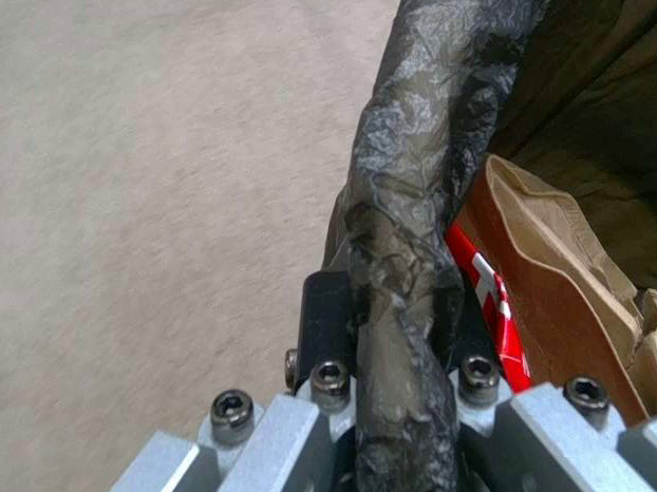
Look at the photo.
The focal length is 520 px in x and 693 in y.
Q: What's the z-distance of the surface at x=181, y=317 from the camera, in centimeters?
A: ~71.0cm.
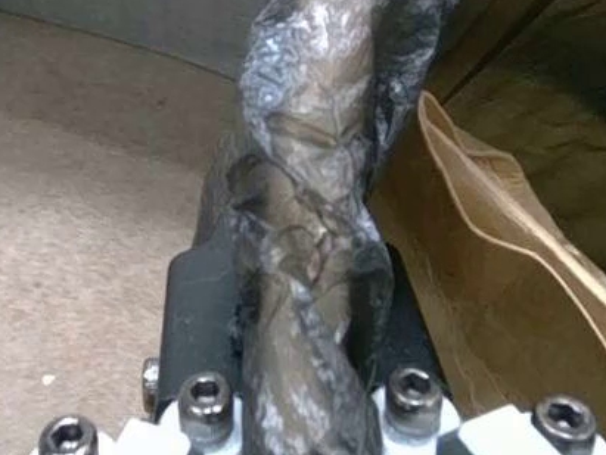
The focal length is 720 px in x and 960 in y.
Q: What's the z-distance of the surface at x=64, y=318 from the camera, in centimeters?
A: ~65.8cm.
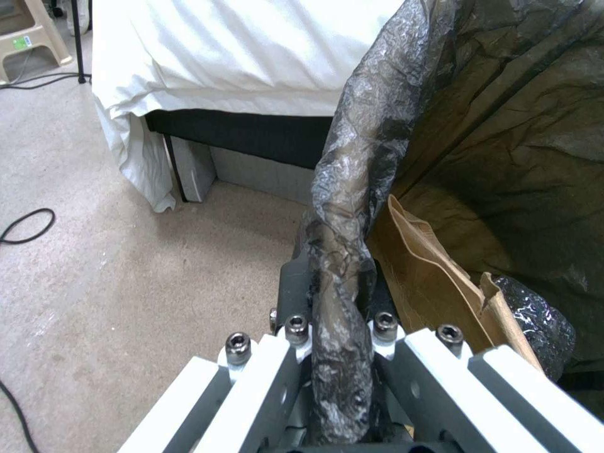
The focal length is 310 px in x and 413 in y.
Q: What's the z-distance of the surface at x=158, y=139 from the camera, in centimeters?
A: ~79.6cm.
